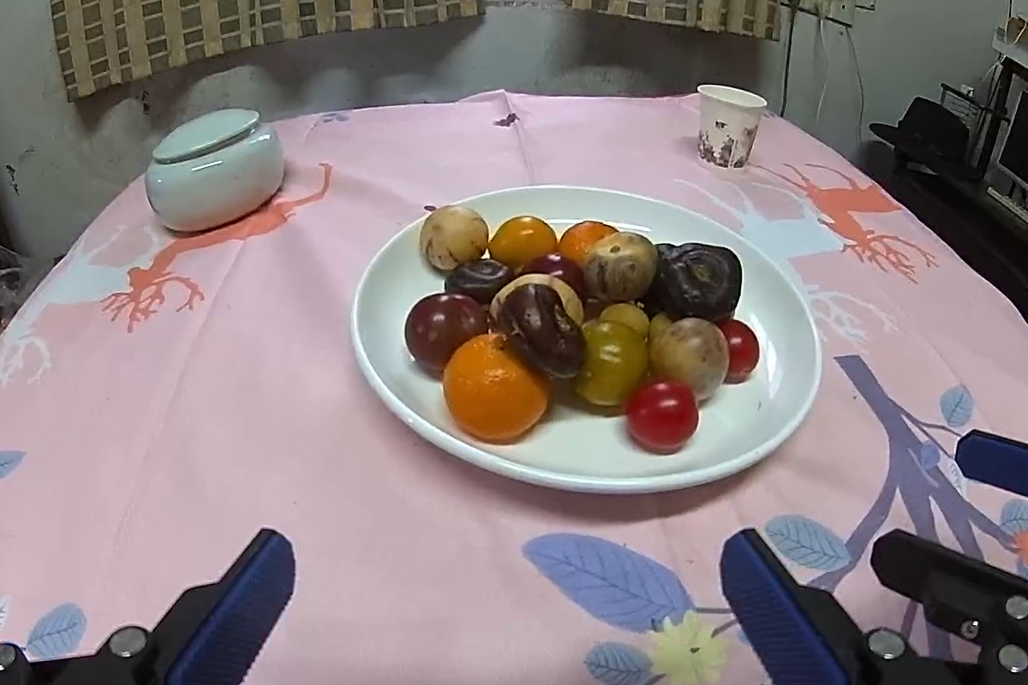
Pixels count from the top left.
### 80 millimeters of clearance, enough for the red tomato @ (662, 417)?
yep

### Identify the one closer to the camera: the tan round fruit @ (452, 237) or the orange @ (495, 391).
orange

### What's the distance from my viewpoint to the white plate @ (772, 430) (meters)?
0.215

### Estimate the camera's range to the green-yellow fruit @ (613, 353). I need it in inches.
9.1

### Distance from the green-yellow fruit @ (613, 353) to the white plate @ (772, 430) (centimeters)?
8.1

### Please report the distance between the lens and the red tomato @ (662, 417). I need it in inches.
8.7

